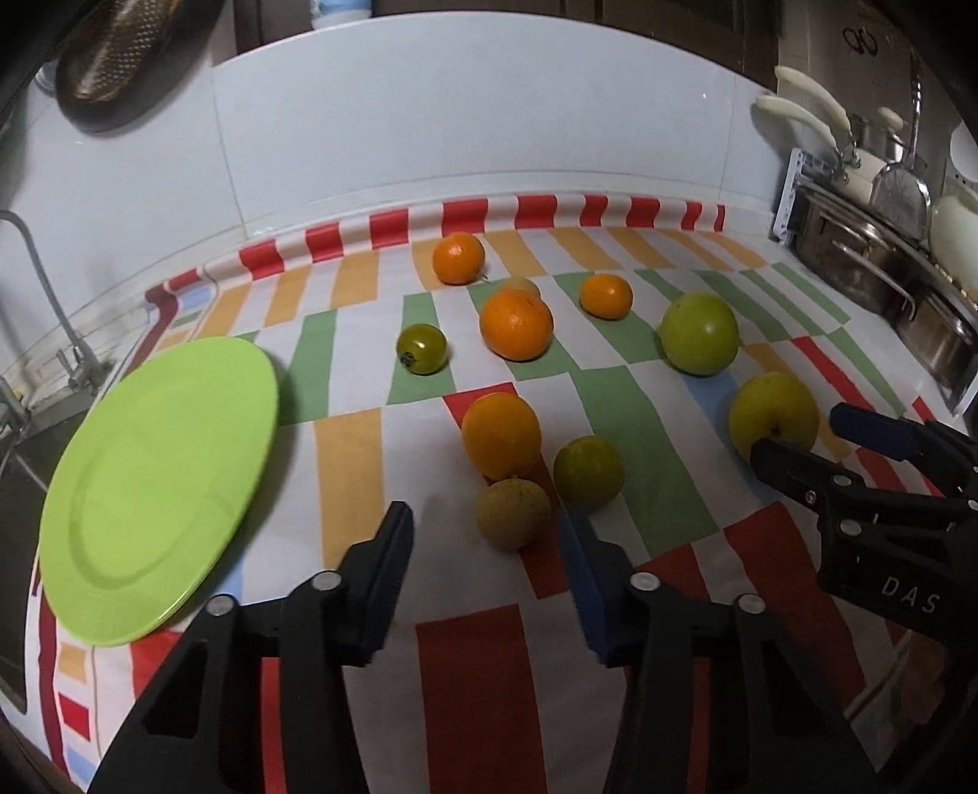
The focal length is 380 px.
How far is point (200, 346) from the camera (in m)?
0.212
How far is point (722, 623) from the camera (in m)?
0.062
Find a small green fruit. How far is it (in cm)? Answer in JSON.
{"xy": [588, 471], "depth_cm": 13.5}
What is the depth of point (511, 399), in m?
0.154
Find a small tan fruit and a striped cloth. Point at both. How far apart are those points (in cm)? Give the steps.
Small tan fruit: pixel (512, 512), depth ≈ 12.6 cm
Striped cloth: pixel (477, 672), depth ≈ 10.5 cm
Offset in the image plane ≈ 5.5 cm
Depth offset = 12.6 - 10.5 = 2.1 cm
Total distance = √(offset in the image plane² + depth offset²) = √(5.5² + 2.1²) = 5.9 cm
